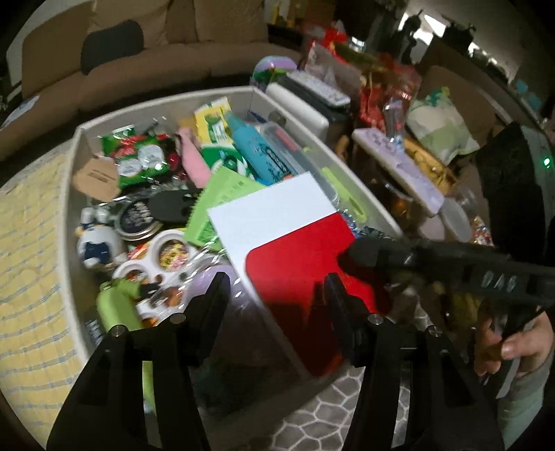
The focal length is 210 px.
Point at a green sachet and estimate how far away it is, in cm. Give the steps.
Location: (226, 185)
Endpoints: (184, 237), (243, 176)
Size in pixels = √((243 − 184)² + (237 − 176)²) = 85 px
Real size ≈ 7.1 cm
Distance from the camera = focal length × real size ÷ size in pixels = 210 × 7.1 ÷ 85 = 17.5 cm
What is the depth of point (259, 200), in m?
0.17
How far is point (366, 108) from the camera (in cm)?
29.8
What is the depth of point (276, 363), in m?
0.13
